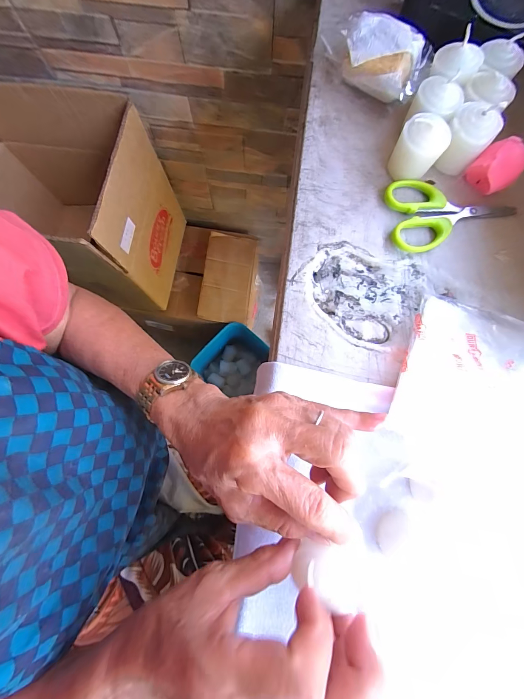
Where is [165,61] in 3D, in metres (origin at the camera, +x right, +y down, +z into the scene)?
(-0.150, -0.447, 0.474)

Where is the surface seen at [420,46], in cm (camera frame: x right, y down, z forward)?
(14.4, -27.6, 27.9)

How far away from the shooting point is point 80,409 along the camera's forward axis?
0.700ft

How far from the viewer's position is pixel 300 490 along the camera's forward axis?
0.156 m

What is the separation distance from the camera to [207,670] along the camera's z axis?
0.134 m

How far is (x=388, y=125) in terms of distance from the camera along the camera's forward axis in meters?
0.292

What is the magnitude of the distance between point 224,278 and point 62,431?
0.682 metres

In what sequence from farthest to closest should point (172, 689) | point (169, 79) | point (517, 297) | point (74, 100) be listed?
point (74, 100) → point (169, 79) → point (517, 297) → point (172, 689)

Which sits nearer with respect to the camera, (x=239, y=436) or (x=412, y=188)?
(x=239, y=436)

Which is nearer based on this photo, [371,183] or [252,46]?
[371,183]

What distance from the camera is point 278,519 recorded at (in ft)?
0.575

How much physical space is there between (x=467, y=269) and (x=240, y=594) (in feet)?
0.972

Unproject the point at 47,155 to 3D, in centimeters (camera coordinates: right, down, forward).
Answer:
(-49.2, -44.5, 70.2)

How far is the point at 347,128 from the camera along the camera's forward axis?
0.295 metres

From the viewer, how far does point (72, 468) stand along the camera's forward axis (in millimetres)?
213

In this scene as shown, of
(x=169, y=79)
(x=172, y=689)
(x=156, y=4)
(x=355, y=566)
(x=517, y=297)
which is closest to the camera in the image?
(x=172, y=689)

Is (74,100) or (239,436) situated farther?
(74,100)

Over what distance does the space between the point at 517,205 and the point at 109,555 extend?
449mm

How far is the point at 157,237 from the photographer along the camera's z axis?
0.687m

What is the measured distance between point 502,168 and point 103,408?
1.227ft

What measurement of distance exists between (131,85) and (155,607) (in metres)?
0.709

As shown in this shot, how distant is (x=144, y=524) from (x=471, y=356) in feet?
1.160

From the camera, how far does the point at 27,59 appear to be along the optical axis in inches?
19.94
